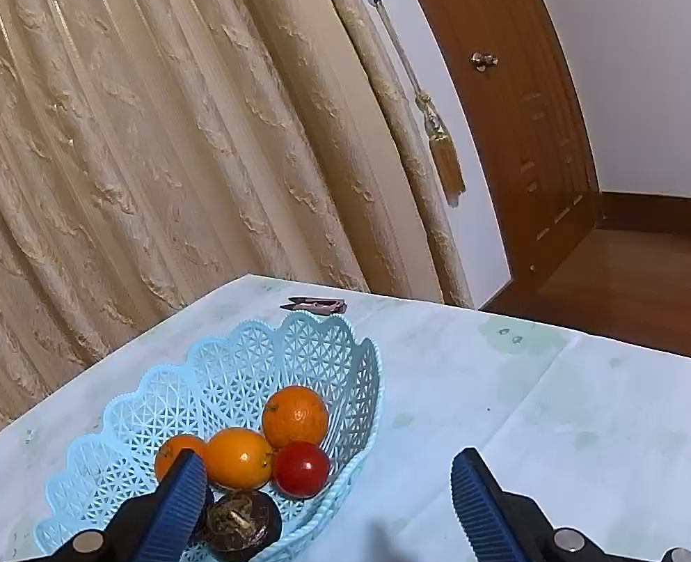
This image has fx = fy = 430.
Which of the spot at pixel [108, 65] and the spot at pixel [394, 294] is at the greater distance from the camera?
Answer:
The spot at pixel [394, 294]
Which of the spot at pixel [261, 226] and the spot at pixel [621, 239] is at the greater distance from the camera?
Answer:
The spot at pixel [621, 239]
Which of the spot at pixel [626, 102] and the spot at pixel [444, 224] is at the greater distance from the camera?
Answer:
The spot at pixel [626, 102]
